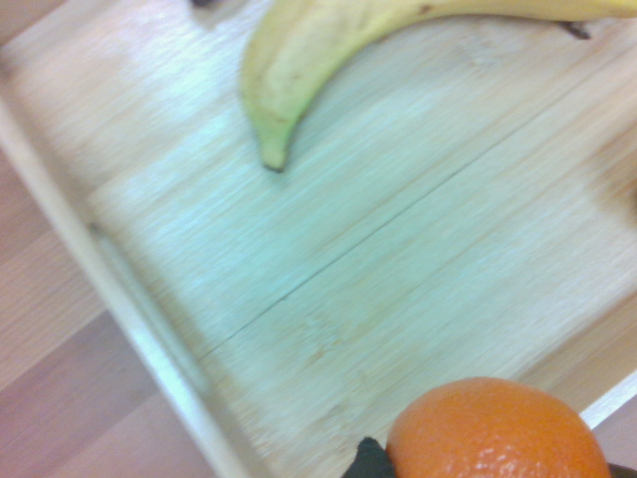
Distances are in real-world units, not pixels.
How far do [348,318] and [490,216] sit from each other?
3.01 inches

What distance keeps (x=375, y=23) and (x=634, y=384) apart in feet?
0.55

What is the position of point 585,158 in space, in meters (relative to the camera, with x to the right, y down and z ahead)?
(0.118, -0.036, 0.269)

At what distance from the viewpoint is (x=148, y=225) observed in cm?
25.8

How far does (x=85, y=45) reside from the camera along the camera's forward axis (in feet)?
0.86

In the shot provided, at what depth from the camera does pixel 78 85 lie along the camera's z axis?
10.30 inches

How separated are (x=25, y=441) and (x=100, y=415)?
0.104 ft

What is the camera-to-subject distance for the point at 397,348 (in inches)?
10.21

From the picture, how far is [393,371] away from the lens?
0.26 metres

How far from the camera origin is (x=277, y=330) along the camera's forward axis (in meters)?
0.26

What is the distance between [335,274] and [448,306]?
51mm

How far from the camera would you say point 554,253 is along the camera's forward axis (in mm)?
266

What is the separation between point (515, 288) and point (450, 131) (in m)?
0.07

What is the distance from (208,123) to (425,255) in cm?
11.1

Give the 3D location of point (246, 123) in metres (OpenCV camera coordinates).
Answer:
(-0.031, -0.051, 0.264)

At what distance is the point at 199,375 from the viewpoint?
250mm

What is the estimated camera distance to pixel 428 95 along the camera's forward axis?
0.27m

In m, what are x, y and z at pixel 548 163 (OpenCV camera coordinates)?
(0.102, -0.034, 0.268)
